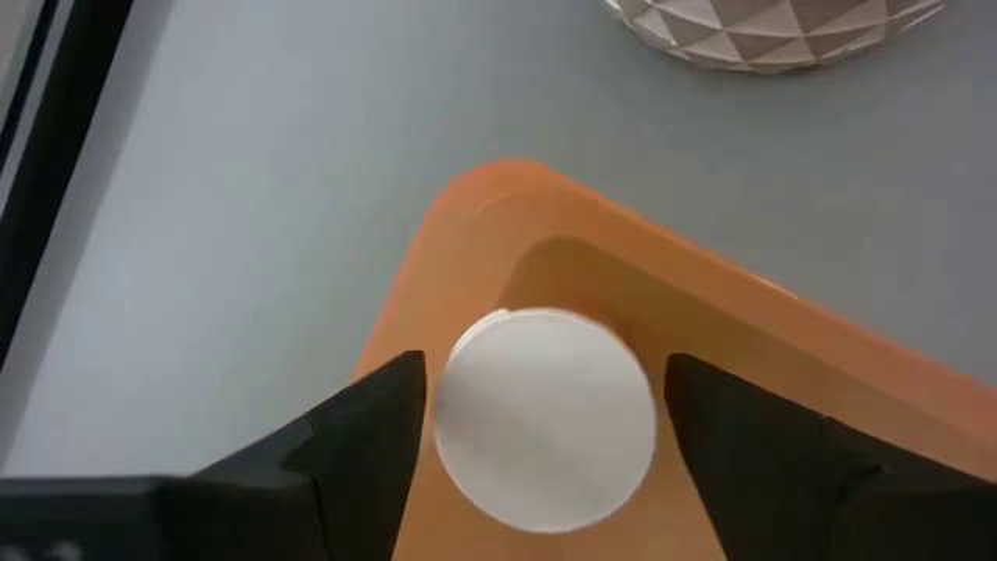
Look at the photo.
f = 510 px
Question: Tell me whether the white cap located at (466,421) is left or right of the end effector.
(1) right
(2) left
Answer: 2

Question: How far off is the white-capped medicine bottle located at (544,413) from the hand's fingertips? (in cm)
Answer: 1.4 cm

